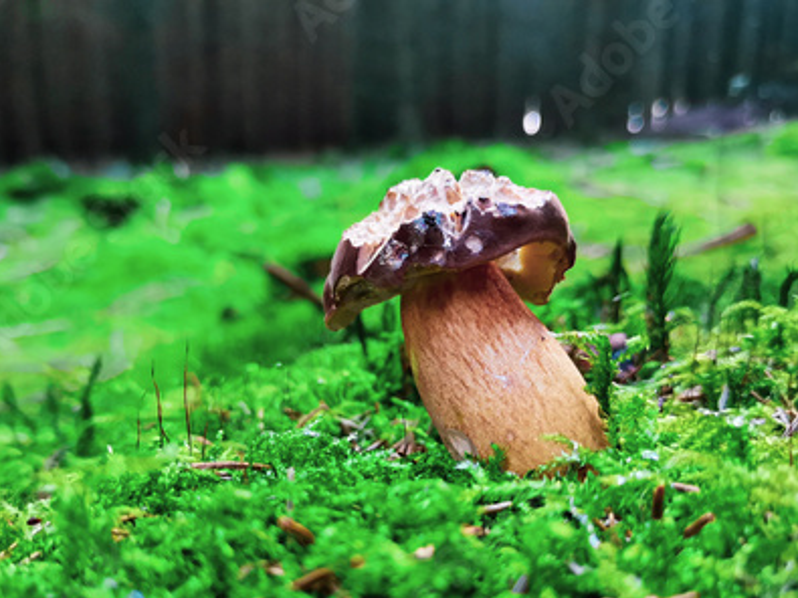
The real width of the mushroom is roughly three inches.
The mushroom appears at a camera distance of ten inches.
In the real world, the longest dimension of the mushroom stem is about two inches.
